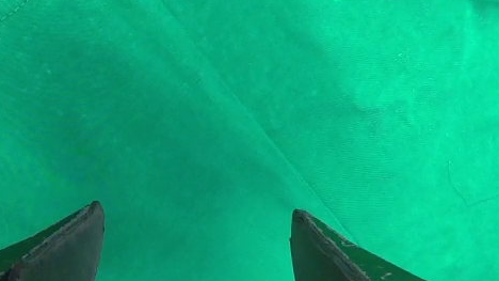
What's the along-axis gap between the gripper tips and the green cloth at (210, 73)? -> 7.6 centimetres
What left-right shift would put the TCP in line with the green cloth at (210, 73)? -> right by 0.4 centimetres
